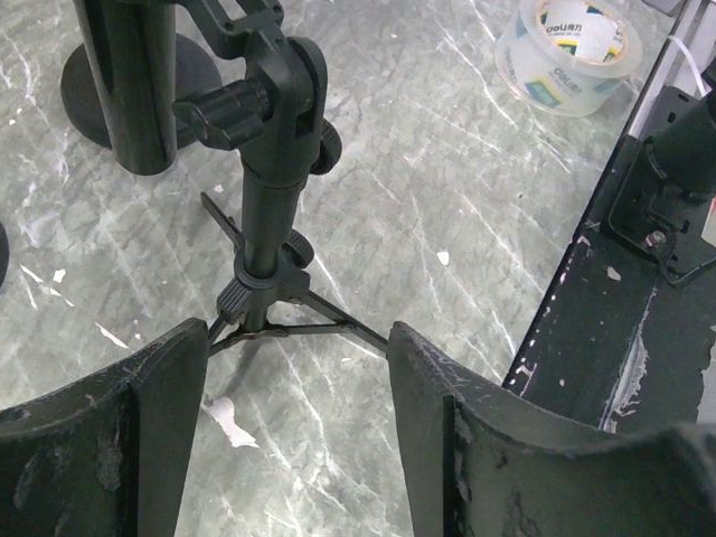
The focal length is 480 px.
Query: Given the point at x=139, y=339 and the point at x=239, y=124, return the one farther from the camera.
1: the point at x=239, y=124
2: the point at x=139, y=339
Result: 2
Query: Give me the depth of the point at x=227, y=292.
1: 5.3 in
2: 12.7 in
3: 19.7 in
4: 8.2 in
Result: 4
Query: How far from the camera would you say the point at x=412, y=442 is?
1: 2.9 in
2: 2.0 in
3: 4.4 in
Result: 3
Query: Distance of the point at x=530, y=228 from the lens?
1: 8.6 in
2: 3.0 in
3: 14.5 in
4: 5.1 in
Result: 3
